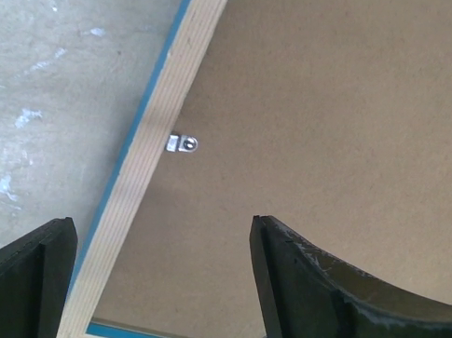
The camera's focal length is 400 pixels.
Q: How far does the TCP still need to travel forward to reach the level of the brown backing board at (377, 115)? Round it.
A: Roughly 8 centimetres ahead of the tips.
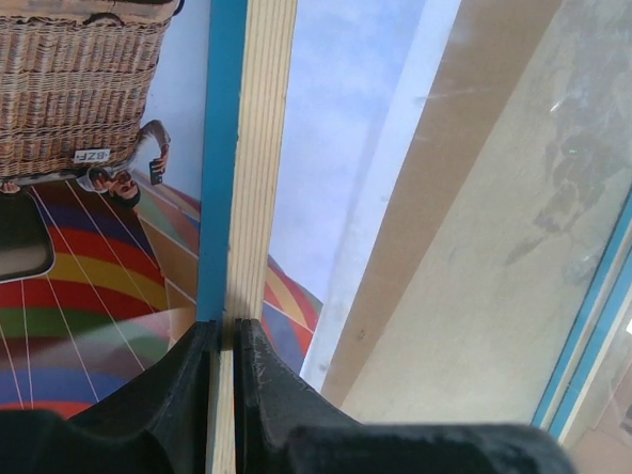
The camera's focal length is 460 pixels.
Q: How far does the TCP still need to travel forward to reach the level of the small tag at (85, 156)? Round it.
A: Roughly 2 centimetres ahead of the tips.
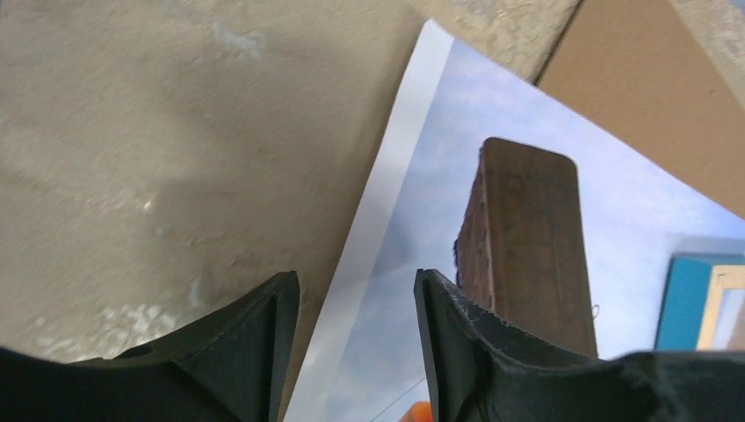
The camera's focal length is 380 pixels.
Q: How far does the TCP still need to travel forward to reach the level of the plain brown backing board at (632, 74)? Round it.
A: Roughly 11 centimetres ahead of the tips.
